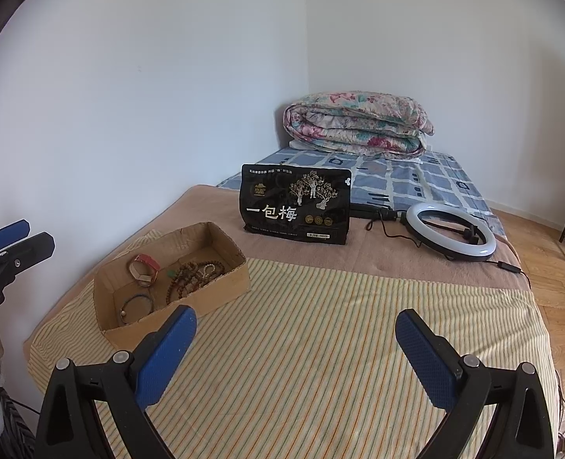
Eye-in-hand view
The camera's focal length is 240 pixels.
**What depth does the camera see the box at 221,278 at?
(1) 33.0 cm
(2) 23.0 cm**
1

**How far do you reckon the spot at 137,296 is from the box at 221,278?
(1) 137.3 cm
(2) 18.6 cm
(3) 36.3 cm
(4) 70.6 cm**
2

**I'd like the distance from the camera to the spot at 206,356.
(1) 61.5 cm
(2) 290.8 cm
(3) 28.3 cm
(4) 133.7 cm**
3

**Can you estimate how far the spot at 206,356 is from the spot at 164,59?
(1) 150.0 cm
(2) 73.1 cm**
2

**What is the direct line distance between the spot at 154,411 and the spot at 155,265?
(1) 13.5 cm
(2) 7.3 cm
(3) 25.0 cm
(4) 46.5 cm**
3

